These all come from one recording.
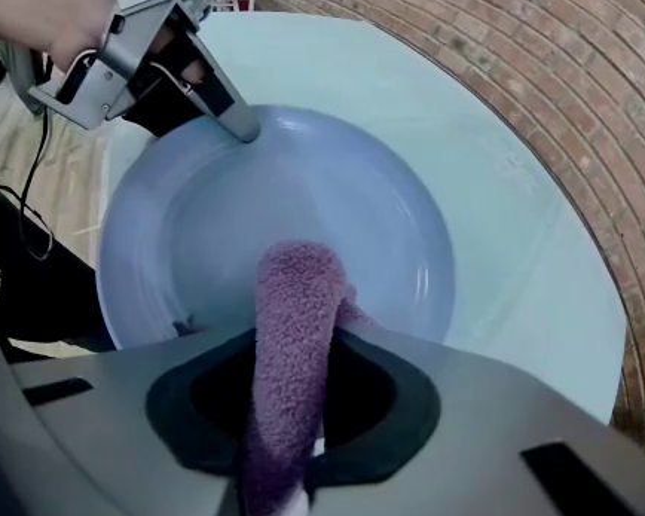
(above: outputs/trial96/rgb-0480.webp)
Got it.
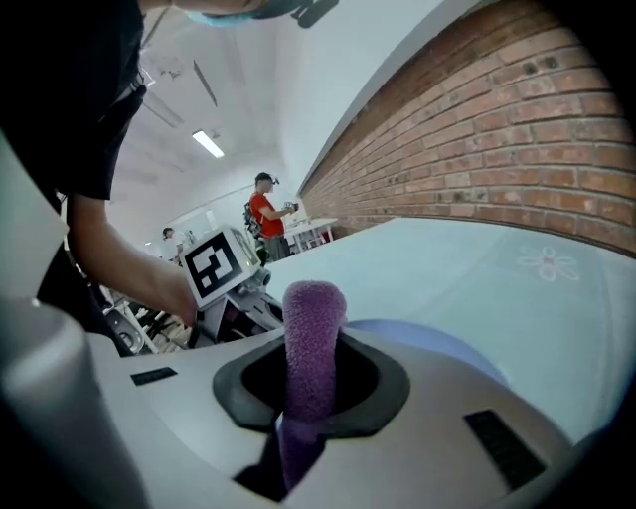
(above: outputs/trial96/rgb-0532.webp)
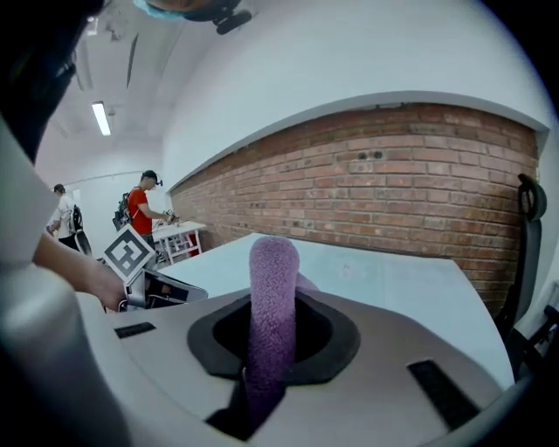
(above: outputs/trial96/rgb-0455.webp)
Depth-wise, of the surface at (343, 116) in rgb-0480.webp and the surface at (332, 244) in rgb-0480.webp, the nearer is the surface at (332, 244) in rgb-0480.webp.
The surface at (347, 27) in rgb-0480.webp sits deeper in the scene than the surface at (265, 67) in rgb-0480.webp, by 17.9 cm.
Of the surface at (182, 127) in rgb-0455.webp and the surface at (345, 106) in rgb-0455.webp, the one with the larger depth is the surface at (182, 127) in rgb-0455.webp.
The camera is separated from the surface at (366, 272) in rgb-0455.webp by 39.5 cm.
